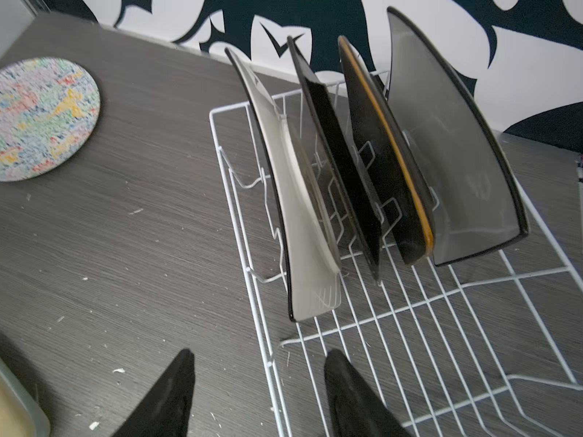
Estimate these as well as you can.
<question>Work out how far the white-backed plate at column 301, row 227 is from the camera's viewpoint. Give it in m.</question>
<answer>Around 0.170 m.</answer>
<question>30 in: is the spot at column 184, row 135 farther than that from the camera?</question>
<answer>No</answer>
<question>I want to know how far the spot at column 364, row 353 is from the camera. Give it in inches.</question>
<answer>13.3 in.</answer>
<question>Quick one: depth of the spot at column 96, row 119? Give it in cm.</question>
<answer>Roughly 41.5 cm.</answer>
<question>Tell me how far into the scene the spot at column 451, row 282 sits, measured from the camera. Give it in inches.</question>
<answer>15.1 in, roughly.</answer>
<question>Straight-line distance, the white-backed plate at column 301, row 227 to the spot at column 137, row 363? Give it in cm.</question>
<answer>Around 30.6 cm, point to point.</answer>
